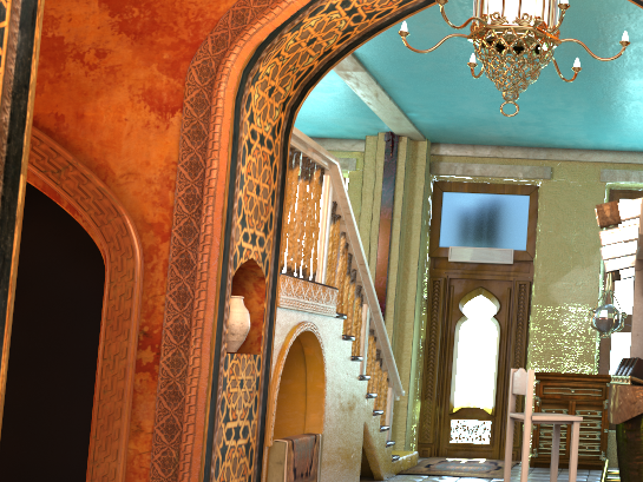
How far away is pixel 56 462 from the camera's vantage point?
786cm

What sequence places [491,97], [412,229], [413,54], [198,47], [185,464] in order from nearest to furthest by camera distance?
1. [185,464]
2. [198,47]
3. [413,54]
4. [491,97]
5. [412,229]

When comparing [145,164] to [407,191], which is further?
[407,191]

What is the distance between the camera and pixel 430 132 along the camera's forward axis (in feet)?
45.6

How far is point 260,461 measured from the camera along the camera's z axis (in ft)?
25.3

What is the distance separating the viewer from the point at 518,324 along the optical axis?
1405cm

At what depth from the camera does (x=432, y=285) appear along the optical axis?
14.5 m

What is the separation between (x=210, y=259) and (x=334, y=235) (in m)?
3.34

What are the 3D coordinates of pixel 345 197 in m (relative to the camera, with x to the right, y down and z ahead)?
(0.21, -0.40, 9.56)

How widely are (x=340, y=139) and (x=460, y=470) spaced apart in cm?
513

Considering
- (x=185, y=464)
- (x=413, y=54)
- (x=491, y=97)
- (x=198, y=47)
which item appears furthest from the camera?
(x=491, y=97)

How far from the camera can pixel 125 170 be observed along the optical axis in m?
7.10

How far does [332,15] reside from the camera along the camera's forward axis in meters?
7.34

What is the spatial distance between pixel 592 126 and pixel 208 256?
7.19 metres

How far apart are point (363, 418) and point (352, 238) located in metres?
1.90

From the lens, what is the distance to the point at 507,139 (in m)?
13.8

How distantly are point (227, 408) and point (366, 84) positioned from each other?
551 cm

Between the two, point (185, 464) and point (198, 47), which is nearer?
point (185, 464)

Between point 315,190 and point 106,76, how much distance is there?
2.31m

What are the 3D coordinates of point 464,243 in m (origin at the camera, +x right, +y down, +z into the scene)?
(1.96, 0.02, 14.45)

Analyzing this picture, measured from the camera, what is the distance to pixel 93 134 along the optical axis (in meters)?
7.19

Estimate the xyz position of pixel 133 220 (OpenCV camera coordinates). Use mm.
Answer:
(-1128, -115, 7034)

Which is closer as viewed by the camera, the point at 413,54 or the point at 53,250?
the point at 53,250
